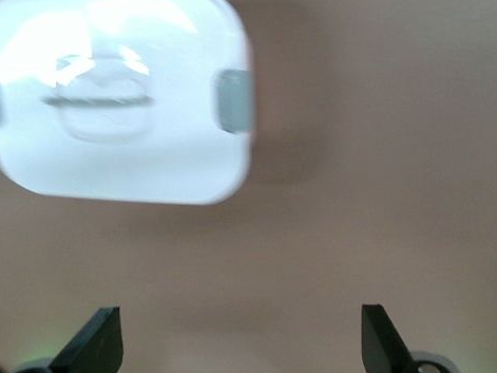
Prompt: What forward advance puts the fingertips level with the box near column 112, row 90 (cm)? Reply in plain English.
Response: Looks like 32.5 cm.

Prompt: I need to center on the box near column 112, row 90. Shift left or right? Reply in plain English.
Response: Pretty sure it's left.

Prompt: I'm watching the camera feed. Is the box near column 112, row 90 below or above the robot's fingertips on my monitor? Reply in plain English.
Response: In the 2D image, the box near column 112, row 90 is above the robot's fingertips.

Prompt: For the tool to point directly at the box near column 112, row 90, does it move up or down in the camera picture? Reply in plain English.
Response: Up, in its own frame.

